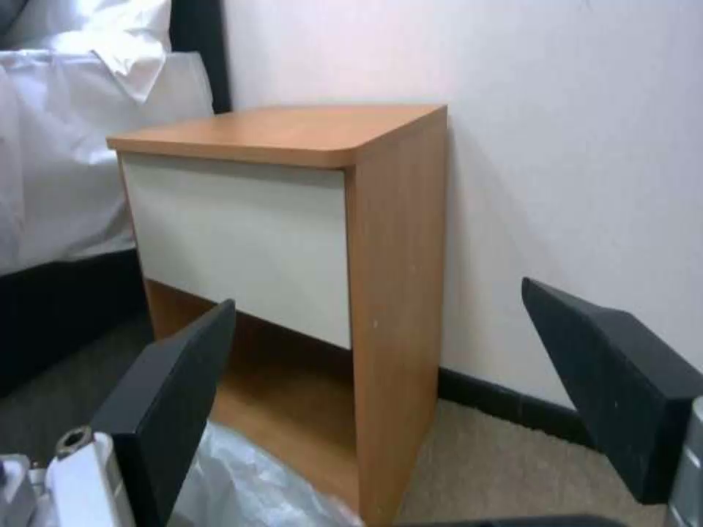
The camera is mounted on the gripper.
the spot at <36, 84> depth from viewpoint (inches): 18.8
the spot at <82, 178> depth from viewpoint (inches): 20.3
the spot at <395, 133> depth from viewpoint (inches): 15.6
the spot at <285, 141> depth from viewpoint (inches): 14.2
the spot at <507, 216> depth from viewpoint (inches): 23.0
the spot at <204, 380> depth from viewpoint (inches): 4.0
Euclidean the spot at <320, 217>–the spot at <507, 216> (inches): 14.6
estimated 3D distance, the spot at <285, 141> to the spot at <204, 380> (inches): 11.2
